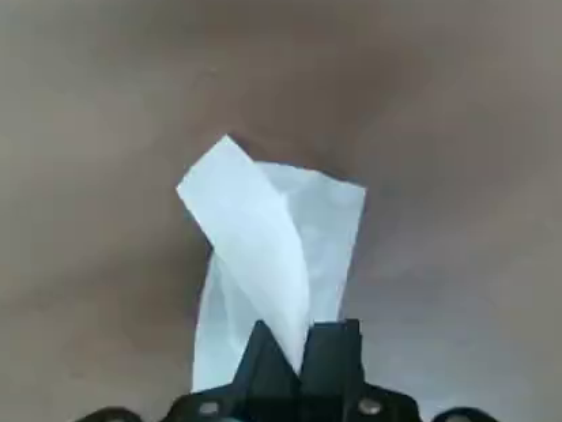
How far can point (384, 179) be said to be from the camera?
164 mm

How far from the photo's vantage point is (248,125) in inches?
6.09

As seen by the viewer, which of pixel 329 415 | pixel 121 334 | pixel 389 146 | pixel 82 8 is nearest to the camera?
pixel 329 415

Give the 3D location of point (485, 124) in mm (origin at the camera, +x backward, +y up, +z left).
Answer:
(-155, 27, -63)

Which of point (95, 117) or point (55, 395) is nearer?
point (95, 117)

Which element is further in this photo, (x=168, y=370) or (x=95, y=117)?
(x=168, y=370)

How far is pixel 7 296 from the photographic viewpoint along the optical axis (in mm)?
184

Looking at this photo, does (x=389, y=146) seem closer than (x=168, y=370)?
Yes

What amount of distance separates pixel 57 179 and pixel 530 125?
0.14 meters

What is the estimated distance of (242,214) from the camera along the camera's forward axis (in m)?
0.16

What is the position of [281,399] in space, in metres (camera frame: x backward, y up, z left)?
(-0.111, -0.039, 0.000)

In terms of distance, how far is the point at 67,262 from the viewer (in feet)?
0.58

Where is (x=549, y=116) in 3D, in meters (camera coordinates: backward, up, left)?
(-0.154, 0.029, -0.083)

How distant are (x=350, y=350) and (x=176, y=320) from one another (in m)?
0.08

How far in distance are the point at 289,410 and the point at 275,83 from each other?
0.09 metres

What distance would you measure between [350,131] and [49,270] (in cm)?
10.6

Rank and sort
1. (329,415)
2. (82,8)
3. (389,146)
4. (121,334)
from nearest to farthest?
(329,415), (82,8), (389,146), (121,334)

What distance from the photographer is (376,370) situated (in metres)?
0.21

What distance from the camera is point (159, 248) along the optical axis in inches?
6.91

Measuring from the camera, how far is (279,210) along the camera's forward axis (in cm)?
15.5

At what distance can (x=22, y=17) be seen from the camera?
13.9 cm

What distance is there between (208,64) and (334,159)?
0.05 m
